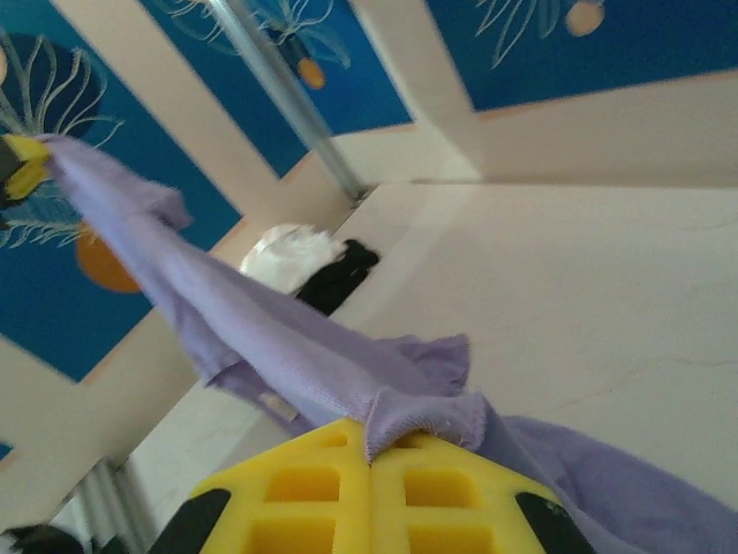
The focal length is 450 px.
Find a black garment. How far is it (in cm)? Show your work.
Position in the image: (331, 285)
Edges: (327, 266), (353, 290)
Size in pixels = √((353 − 327)² + (290 − 266)²) = 35 px
Actual size ≈ 5.8 cm
Depth = focal length × actual size / size in pixels = 450 × 5.8 / 35 = 74.6 cm
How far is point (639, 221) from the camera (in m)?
0.527
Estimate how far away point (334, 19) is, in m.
0.696
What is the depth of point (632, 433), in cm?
37.6
